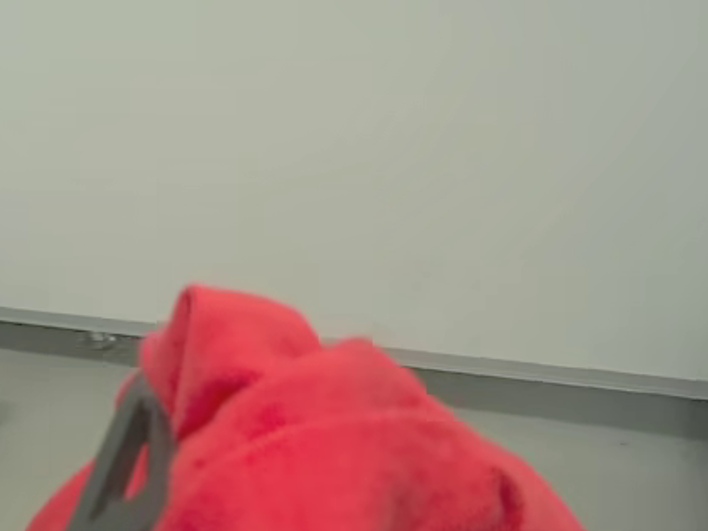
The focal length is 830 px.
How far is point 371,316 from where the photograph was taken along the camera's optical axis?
834 mm

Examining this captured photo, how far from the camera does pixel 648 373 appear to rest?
80.6 centimetres

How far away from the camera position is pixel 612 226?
74.4 cm

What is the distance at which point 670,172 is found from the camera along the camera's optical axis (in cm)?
71.3

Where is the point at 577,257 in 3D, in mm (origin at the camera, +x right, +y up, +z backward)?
(183, 5, -764)

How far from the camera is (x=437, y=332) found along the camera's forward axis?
2.718 ft

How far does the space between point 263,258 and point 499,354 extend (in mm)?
240

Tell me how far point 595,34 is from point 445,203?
0.173 metres

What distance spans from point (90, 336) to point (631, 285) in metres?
0.616

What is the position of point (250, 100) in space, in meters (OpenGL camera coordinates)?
(-0.092, 0.147, -0.747)

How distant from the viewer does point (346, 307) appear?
0.836m

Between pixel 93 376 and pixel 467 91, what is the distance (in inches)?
20.93

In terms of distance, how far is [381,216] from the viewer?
779 millimetres

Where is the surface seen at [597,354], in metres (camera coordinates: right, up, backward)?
(0.212, -0.082, -0.807)

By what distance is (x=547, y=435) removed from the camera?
848mm

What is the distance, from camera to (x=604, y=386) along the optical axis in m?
0.822

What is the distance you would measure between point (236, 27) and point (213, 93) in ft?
0.208

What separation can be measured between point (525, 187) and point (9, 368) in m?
0.635
